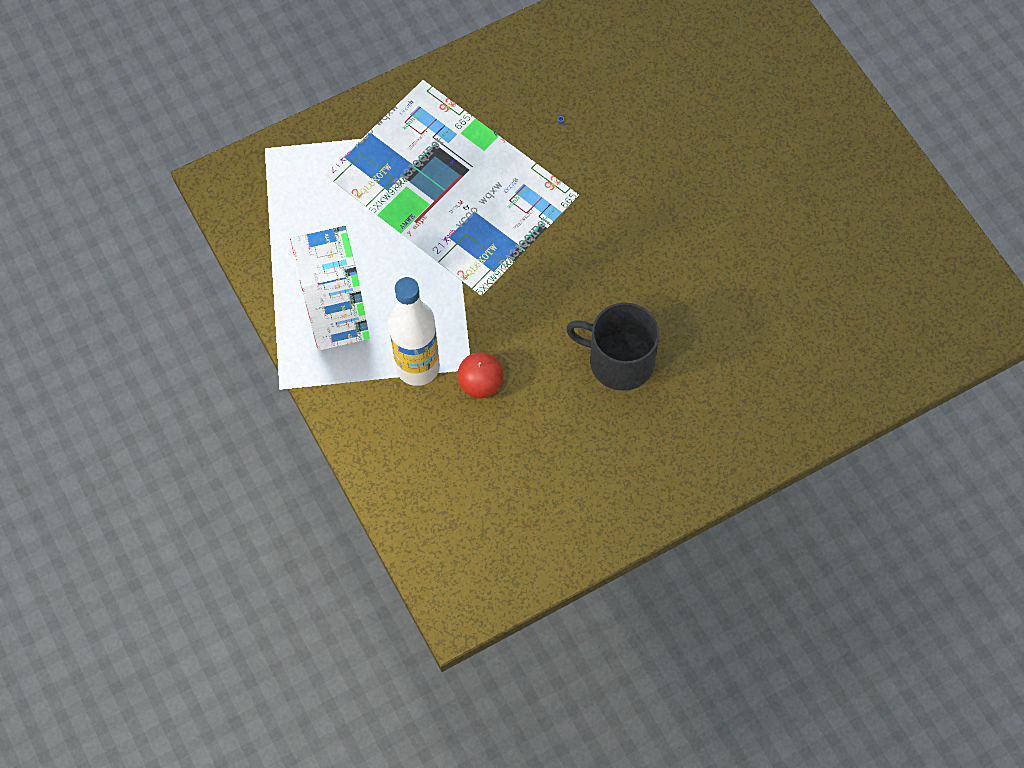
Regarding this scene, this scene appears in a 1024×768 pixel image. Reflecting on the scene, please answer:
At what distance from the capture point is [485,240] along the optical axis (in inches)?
98.72

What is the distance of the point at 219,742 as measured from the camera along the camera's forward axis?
294.7 cm

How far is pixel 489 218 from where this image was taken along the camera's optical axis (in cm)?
252.2

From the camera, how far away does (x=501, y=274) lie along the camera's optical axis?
2.49m

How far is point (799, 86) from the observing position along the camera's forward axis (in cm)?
260.6

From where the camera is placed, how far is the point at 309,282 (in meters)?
2.27

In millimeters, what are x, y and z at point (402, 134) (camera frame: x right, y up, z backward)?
(-157, 359, -2579)

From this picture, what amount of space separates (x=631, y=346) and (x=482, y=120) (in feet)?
1.37

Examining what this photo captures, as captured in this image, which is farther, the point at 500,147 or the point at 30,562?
the point at 30,562

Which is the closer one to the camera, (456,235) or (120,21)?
(456,235)

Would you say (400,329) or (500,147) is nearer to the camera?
(400,329)

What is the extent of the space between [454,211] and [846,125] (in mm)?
578

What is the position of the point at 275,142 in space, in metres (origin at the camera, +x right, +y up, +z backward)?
(-0.340, 0.347, -2.577)

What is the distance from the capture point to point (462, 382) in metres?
2.38

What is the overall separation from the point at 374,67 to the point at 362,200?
101.0 centimetres

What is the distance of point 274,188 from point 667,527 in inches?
29.22

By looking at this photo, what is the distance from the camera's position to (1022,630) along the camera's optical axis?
9.873 ft

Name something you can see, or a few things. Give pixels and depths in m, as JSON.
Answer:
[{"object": "box", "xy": [330, 287], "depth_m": 2.287}, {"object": "mug", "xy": [620, 345], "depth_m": 2.436}]
